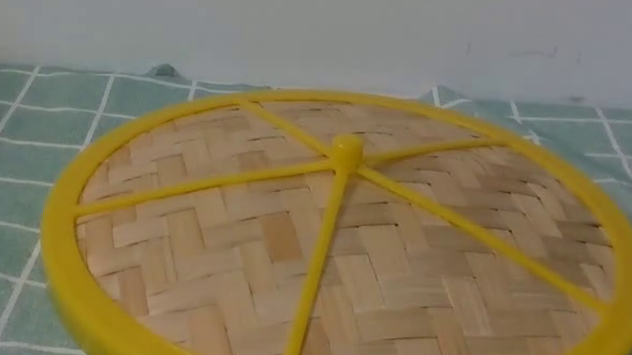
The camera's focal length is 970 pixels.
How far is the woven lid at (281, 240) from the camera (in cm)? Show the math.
Physical size ≈ 22.4 cm
Endpoints: (77, 224), (613, 267)
Size in pixels = √((613 - 77)² + (267 - 224)²) = 538 px
Depth = focal length · physical size / size in pixels = 970 · 22.4 / 538 = 40.4 cm
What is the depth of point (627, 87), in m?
0.563
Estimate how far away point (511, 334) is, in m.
0.360
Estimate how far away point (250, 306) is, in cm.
36.2
